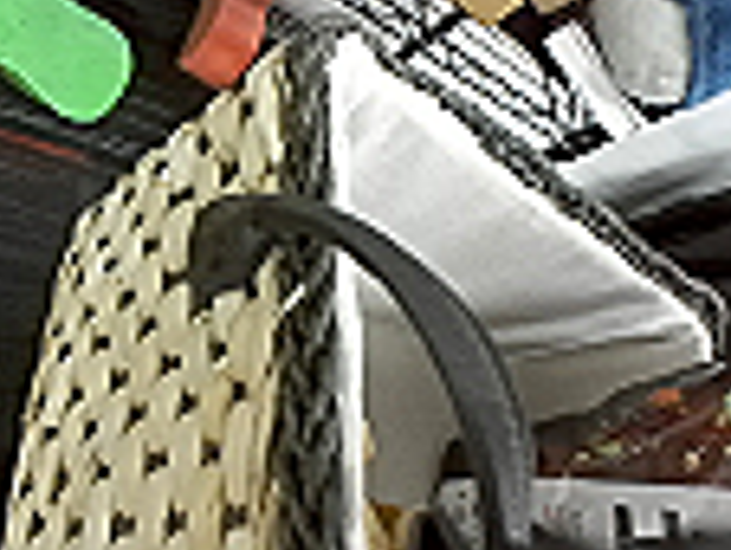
More than 0.2 m between the camera and the spot at pixel <145, 410>?

No.

Judge whether the spot at pixel <190, 359> lies more than 0.11 m away from the camera.

Yes.

Tell me the distance from the viewpoint to the spot at pixel <126, 320>. Report lengths in meters. Digits only.

0.179

